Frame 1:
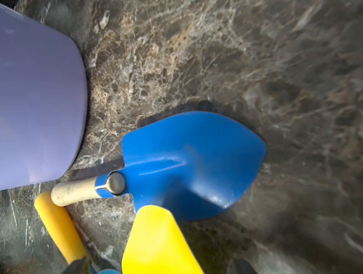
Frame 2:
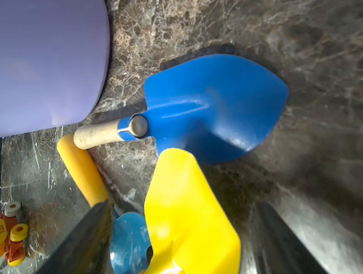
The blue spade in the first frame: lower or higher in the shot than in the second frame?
Lower.
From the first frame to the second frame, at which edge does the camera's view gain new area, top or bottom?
Bottom.
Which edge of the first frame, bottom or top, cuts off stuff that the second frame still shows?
Bottom.
